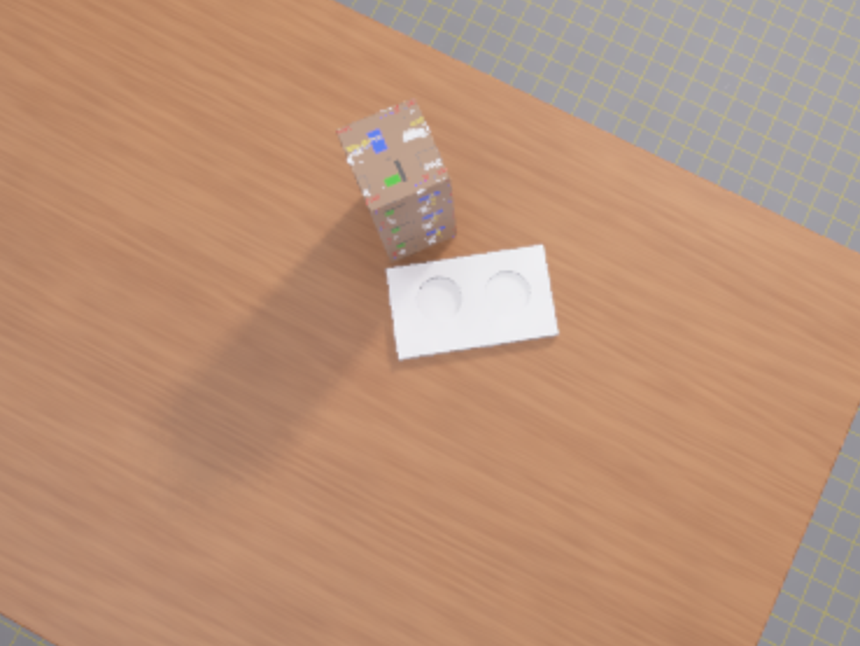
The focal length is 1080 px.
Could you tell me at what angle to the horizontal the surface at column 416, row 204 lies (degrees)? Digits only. 89
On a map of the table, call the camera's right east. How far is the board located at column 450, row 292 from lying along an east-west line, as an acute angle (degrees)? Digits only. 8
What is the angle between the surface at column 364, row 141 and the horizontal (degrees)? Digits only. 0
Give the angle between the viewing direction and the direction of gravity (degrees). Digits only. 9
